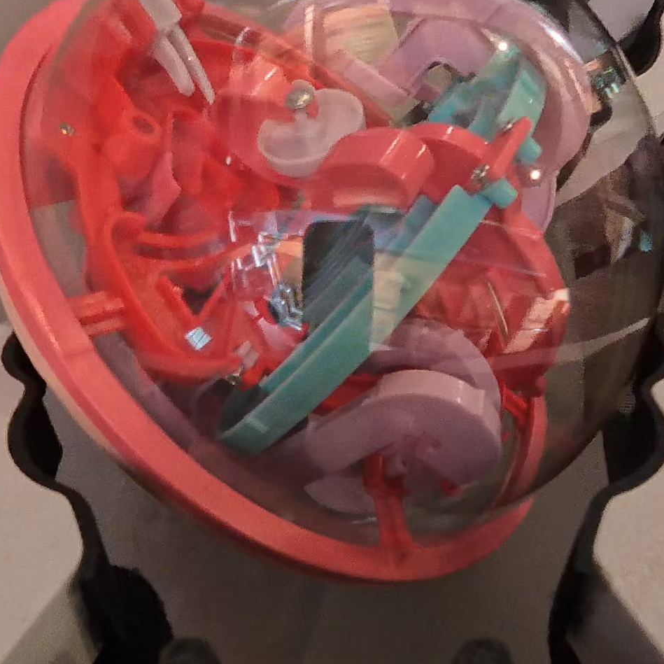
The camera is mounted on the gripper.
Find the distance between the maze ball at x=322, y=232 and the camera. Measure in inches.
Estimated at 4 inches.

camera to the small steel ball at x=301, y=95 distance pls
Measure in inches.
The depth is 4 inches.

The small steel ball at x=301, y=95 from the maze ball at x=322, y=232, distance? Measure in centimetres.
Approximately 3 centimetres.

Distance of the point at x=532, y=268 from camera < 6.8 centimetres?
No

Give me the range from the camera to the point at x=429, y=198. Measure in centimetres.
I'd estimate 10 centimetres.

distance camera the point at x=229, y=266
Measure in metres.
It's roughly 0.10 metres from the lens.

